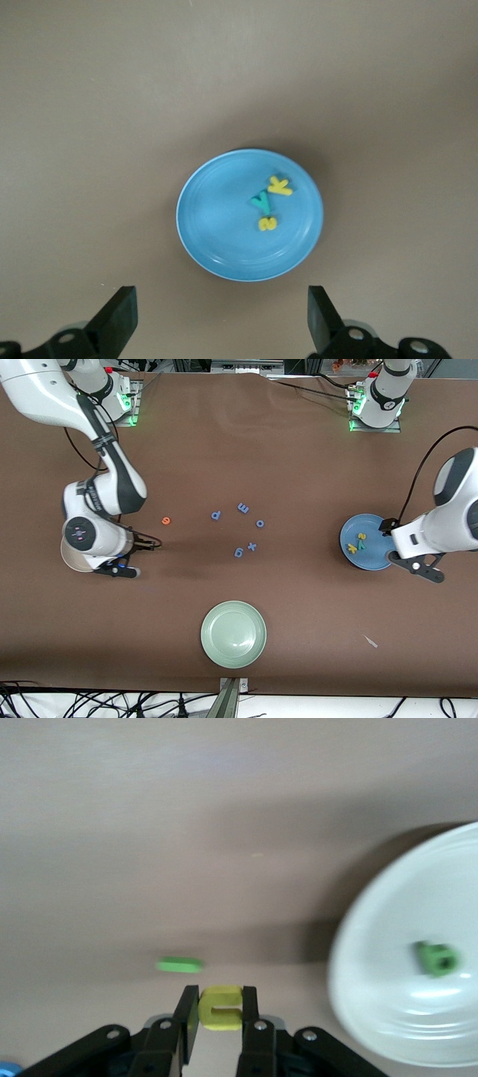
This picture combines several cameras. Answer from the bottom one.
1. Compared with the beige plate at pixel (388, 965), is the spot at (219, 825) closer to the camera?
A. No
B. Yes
B
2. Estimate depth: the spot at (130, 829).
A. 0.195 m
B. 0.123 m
A
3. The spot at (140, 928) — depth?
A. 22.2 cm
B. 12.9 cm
A
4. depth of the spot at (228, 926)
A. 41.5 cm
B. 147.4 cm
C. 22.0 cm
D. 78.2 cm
C
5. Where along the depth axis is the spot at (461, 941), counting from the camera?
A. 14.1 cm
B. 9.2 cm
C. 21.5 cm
C
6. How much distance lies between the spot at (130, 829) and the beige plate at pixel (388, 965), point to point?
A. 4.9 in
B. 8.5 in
B
